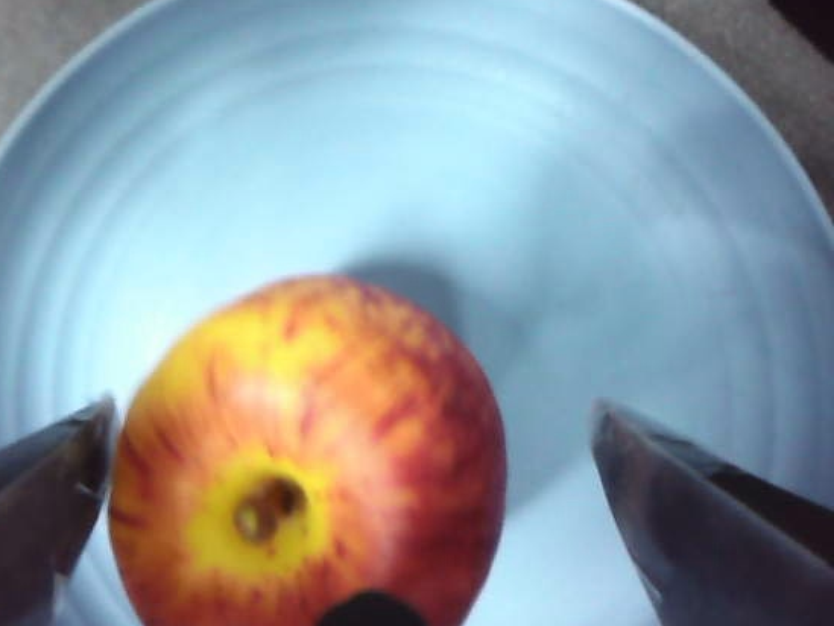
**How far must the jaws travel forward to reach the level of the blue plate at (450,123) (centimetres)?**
4 centimetres.

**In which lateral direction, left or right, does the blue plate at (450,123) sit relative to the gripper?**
Right.

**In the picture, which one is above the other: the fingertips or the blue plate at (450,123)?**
The blue plate at (450,123).

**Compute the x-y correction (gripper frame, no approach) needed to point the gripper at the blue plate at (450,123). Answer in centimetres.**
Right: 2 centimetres, then up: 5 centimetres.

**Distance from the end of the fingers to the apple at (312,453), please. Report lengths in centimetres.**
4 centimetres.

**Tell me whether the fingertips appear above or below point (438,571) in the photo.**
Above.

